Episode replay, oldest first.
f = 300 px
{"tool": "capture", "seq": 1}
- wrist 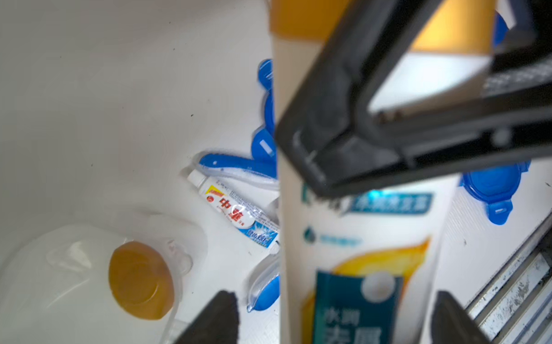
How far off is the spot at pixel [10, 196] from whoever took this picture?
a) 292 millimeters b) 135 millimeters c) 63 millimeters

a

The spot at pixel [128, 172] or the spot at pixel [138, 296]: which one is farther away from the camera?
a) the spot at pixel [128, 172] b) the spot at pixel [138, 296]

a

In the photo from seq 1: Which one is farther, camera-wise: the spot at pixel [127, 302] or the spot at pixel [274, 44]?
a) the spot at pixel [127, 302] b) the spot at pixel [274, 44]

a

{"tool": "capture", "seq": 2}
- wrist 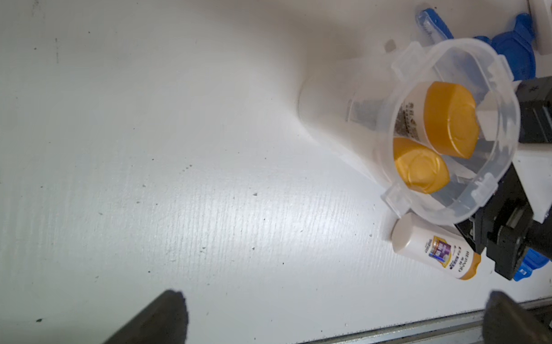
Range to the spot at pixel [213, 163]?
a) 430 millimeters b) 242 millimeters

b

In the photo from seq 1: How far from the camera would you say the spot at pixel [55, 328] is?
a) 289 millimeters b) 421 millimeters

a

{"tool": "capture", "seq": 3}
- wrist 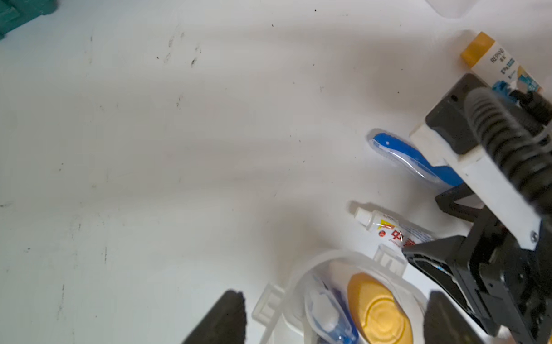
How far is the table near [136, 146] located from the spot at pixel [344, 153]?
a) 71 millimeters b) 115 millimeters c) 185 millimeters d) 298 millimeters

c

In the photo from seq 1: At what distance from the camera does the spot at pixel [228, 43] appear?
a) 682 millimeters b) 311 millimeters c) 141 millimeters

b

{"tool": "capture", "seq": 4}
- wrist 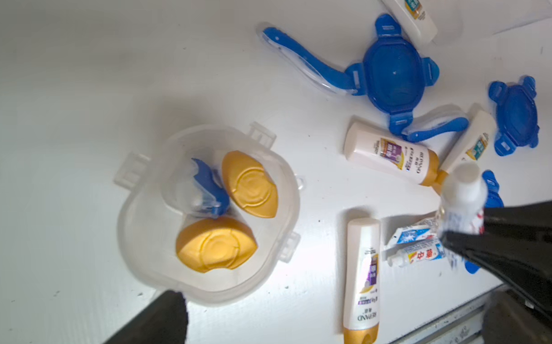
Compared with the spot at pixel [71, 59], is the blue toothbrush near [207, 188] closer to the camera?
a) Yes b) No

a

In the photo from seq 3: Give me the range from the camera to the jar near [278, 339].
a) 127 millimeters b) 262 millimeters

b

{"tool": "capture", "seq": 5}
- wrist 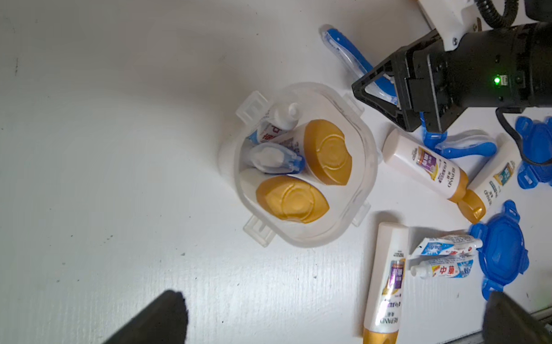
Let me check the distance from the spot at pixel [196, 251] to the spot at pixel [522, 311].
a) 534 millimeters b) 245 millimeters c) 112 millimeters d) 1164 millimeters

b

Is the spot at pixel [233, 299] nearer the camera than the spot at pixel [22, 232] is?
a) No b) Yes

a

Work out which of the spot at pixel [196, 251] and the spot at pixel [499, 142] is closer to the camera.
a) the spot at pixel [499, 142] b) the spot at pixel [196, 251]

b

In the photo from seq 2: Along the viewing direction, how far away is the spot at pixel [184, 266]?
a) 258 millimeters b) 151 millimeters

a

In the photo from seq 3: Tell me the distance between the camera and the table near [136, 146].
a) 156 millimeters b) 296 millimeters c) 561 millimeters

b

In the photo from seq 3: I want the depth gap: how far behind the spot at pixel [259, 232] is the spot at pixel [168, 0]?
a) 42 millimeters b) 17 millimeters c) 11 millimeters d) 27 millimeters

a

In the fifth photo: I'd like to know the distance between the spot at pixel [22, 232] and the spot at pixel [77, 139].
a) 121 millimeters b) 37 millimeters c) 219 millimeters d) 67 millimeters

d

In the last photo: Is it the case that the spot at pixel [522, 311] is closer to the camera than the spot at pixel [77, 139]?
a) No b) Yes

b

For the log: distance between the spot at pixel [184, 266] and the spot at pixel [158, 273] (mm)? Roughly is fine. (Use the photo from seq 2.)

18 millimeters

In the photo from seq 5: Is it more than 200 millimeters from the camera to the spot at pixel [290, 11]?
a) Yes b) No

a

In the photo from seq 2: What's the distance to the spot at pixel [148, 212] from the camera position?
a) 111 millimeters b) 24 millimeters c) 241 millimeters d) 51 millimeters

c

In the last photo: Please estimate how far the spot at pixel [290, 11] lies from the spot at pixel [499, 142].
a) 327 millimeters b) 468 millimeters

a

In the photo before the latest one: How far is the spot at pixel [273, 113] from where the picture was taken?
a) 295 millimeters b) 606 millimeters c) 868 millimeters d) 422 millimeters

a

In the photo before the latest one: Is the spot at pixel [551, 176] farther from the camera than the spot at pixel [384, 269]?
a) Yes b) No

a

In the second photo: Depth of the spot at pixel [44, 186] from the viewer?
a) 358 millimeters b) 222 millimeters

b

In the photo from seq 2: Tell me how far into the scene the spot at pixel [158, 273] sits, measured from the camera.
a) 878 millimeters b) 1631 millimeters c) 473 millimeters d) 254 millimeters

d

